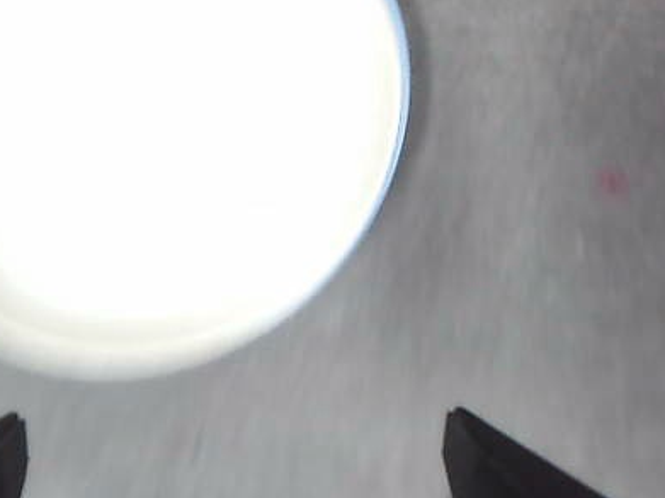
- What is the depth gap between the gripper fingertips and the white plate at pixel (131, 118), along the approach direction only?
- 22.0 cm
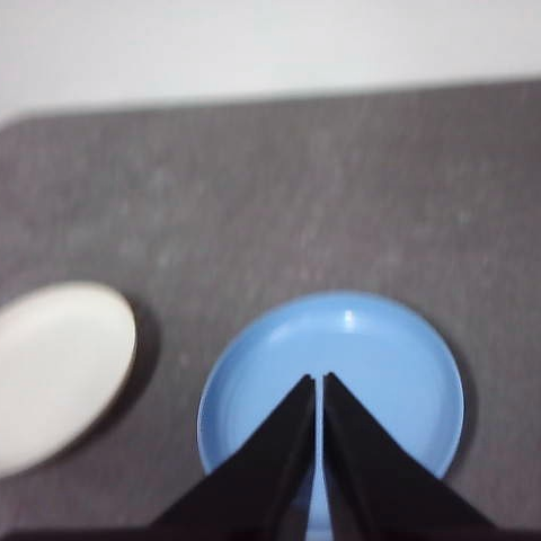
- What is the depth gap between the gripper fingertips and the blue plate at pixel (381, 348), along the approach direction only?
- 26.8 cm
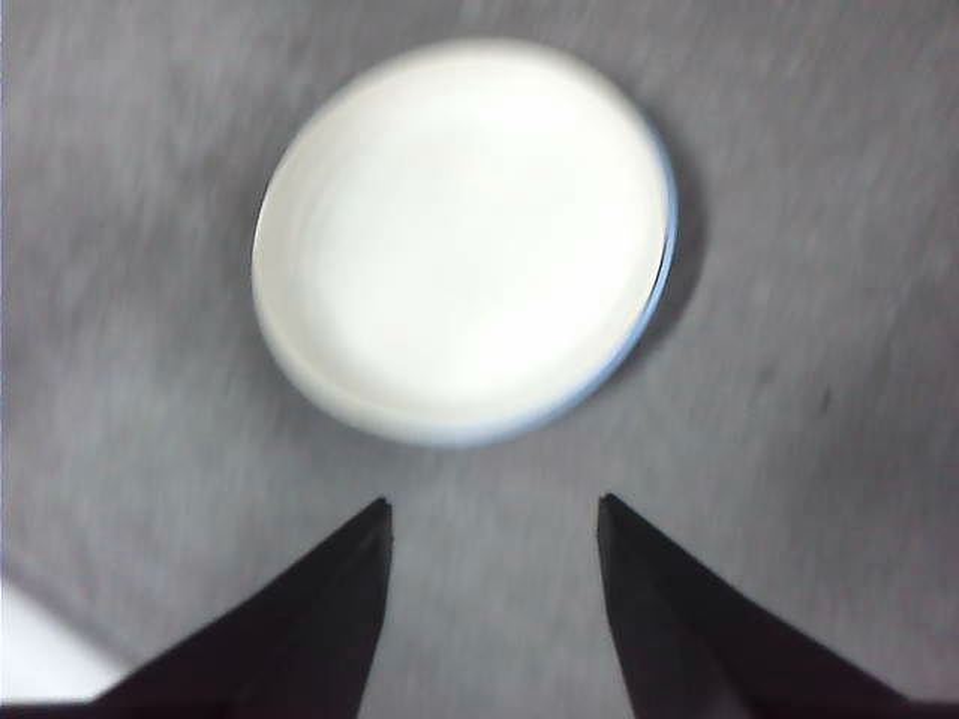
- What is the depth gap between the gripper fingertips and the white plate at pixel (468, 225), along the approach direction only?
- 25.4 cm
